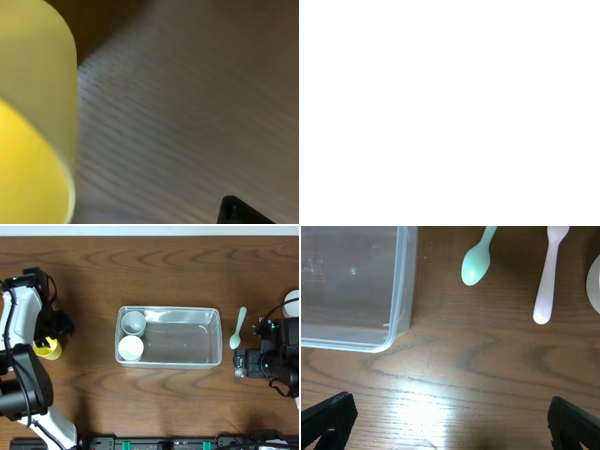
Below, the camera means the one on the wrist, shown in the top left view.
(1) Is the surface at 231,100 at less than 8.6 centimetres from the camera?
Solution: No.
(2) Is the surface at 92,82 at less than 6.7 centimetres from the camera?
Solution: No.
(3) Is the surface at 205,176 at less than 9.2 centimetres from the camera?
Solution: No.
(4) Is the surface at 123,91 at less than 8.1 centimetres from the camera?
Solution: No.
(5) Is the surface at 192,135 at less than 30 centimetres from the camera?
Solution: Yes.
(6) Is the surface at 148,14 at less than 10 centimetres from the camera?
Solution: No.
